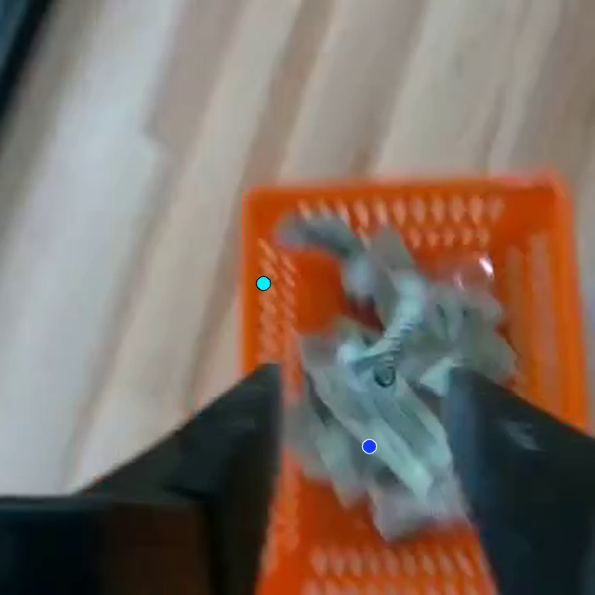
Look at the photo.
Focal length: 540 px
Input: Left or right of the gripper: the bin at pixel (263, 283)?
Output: left
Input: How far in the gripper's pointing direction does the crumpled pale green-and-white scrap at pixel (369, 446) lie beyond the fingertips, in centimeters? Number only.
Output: 7.3
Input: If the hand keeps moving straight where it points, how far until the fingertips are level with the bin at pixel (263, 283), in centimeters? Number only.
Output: 9.0
